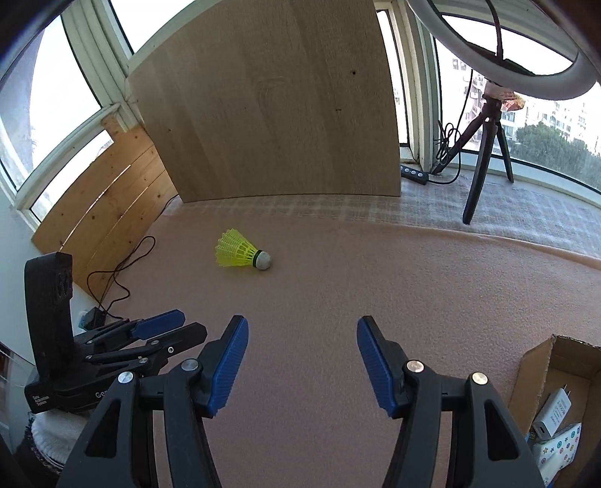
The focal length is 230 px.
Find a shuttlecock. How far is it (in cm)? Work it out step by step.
Position in the image: (243, 255)
Endpoints: (215, 246), (264, 251)
Size in the image = √((264 - 215)² + (251 - 246)²) = 49 px
Real size ≈ 7.3 cm
Depth = focal length × real size / size in the image = 230 × 7.3 / 49 = 34.3 cm
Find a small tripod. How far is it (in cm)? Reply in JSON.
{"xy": [485, 149], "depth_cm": 22.1}
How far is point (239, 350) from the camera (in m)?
0.099
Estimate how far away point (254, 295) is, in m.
0.320
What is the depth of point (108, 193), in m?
0.440
